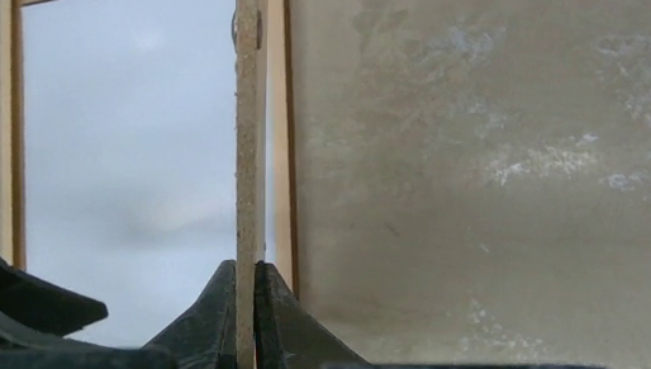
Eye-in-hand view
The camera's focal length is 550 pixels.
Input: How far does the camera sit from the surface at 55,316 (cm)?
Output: 36.8
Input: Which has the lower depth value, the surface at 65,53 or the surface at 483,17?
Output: surface at 483,17
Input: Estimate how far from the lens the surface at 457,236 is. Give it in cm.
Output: 47.1
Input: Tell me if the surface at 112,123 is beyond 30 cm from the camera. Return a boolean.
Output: true
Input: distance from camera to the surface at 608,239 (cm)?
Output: 44.6
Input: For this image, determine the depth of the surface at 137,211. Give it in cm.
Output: 54.6
